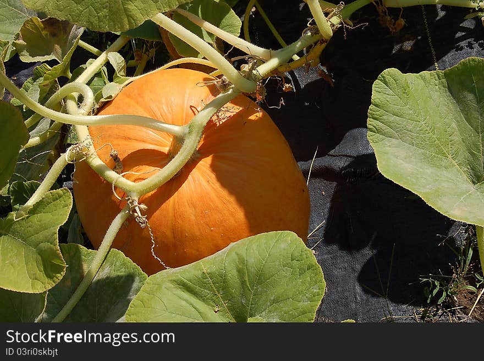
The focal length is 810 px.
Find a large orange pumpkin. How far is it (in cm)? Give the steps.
Location: (205, 186)
Endpoints: (77, 166), (304, 183)
Span in the image = √((304 − 77)² + (183 − 166)²) = 228 px
Physical span ≈ 39.1 cm
Depth = focal length × physical span / span in the image = 810 × 39.1 / 228 = 138.9 cm
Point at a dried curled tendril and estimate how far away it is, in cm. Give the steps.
Location: (143, 223)
Endpoints: (130, 197), (165, 268)
Span in the image = √((165 − 130)² + (268 − 197)²) = 79 px
Physical span ≈ 12.5 cm
Depth = focal length × physical span / span in the image = 810 × 12.5 / 79 = 128.2 cm
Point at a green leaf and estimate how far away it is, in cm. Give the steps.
Location: (238, 285)
Endpoints: (129, 305), (320, 270)
Span in the image = √((320 − 129)² + (305 − 270)²) = 194 px
Physical span ≈ 28.3 cm
Depth = focal length × physical span / span in the image = 810 × 28.3 / 194 = 118.2 cm
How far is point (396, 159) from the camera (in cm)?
124.8
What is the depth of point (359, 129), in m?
1.727
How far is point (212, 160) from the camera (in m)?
1.389
